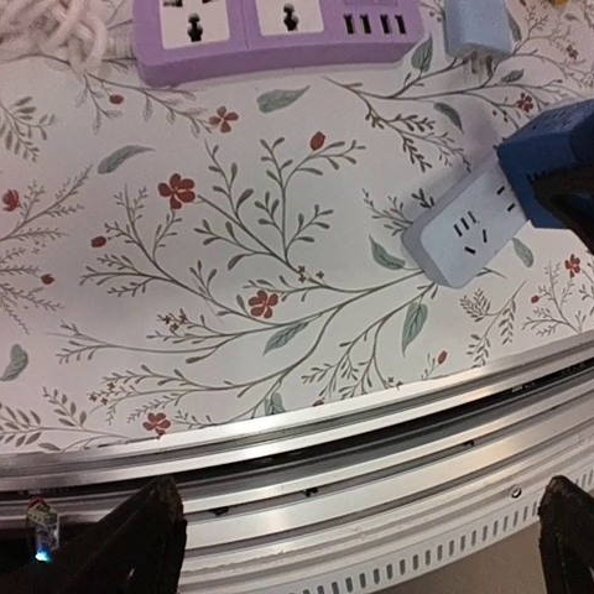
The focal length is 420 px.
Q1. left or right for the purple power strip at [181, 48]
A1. left

